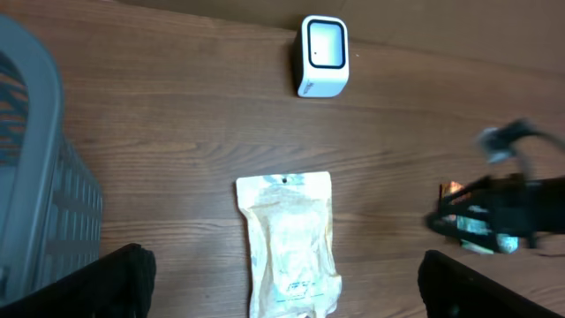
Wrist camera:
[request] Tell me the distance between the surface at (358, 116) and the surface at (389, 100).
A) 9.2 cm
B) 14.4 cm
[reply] A
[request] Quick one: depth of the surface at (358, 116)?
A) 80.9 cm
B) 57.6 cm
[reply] B
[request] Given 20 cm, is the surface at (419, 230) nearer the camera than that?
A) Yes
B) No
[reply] B
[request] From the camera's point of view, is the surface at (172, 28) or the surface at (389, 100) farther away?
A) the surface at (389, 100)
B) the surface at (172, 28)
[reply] A
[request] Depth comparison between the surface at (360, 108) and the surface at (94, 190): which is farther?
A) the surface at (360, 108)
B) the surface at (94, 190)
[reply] A
